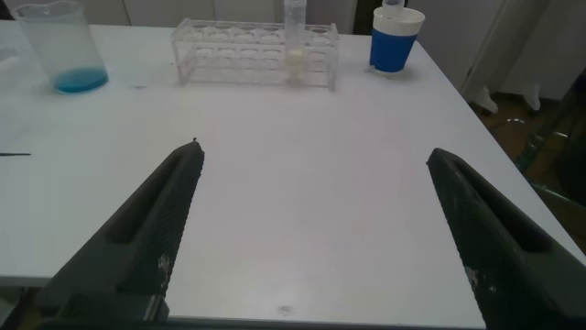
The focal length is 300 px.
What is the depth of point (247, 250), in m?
0.25
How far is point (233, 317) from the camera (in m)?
0.21
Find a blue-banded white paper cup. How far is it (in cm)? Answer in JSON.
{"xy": [396, 30], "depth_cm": 44.2}
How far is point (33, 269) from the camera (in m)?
0.23
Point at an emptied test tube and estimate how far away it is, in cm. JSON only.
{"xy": [291, 49], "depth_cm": 43.6}
